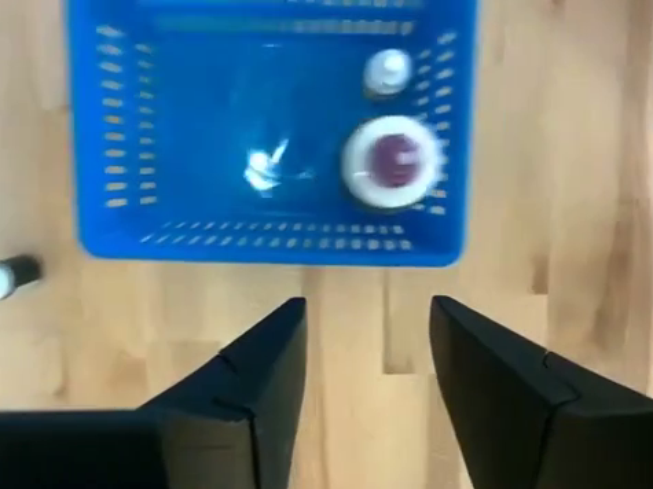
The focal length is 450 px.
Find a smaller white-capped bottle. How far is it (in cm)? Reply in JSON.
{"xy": [388, 72], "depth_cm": 17.6}
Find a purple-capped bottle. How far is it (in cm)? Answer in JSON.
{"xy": [389, 160], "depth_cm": 12.6}
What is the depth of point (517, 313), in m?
0.240
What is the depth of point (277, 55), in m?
0.219
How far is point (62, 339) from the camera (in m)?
0.242
